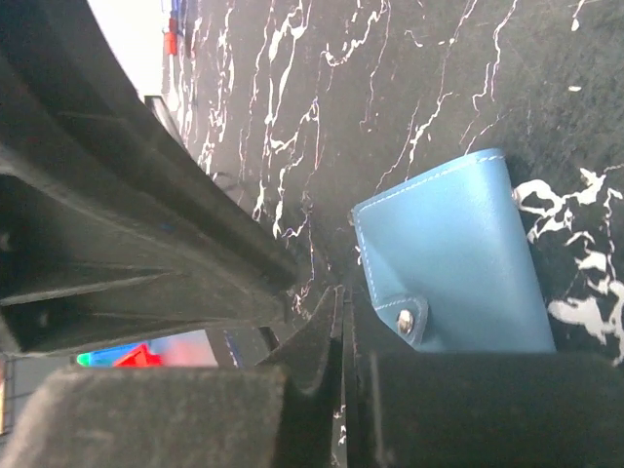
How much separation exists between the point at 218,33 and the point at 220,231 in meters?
0.304

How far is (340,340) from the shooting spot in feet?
0.301

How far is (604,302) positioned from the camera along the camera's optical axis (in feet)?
0.371

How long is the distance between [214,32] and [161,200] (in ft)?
1.055

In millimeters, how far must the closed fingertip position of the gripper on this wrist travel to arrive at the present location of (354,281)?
78

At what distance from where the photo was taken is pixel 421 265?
0.499 ft

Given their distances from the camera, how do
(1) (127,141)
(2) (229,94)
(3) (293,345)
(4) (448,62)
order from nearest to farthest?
(3) (293,345) → (1) (127,141) → (4) (448,62) → (2) (229,94)

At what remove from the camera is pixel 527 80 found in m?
0.129

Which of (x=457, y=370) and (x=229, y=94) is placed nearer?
(x=457, y=370)

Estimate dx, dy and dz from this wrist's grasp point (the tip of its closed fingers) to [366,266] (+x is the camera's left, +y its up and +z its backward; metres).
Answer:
(-0.012, 0.006, -0.033)

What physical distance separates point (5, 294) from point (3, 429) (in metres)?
2.667

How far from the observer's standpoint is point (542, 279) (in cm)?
13.0

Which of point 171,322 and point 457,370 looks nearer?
point 457,370

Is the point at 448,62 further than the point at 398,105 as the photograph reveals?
No

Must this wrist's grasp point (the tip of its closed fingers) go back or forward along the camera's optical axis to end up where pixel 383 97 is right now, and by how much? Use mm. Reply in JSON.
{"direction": "forward", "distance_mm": 43}

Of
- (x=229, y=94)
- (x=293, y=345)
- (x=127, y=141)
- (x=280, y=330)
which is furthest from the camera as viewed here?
(x=229, y=94)

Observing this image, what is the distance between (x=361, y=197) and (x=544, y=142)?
0.333 feet

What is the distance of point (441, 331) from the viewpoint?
0.146 m

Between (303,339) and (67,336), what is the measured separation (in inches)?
3.48

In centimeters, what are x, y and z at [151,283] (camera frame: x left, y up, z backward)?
(4.9, -1.5, -13.5)

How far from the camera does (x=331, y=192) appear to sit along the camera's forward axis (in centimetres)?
24.0

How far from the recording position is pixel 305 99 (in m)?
0.257

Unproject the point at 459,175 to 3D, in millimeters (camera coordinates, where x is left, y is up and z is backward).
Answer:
(-48, 19, -135)

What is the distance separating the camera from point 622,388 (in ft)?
0.098

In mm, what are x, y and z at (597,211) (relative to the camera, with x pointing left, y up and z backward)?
(-81, 7, -113)

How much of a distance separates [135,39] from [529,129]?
25.44 inches

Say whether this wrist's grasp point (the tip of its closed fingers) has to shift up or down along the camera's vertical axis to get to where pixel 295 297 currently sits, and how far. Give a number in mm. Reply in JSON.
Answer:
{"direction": "down", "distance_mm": 23}
